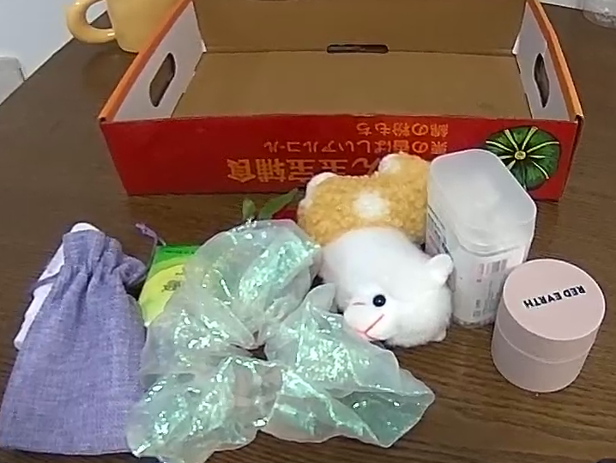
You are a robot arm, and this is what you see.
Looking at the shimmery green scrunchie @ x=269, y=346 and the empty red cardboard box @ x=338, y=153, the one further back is the empty red cardboard box.
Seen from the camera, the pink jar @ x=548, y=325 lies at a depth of thirty-one centimetres.
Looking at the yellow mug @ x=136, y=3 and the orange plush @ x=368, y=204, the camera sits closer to the orange plush.
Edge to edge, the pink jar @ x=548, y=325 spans five centimetres.
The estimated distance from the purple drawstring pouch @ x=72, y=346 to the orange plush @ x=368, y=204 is nineteen centimetres.
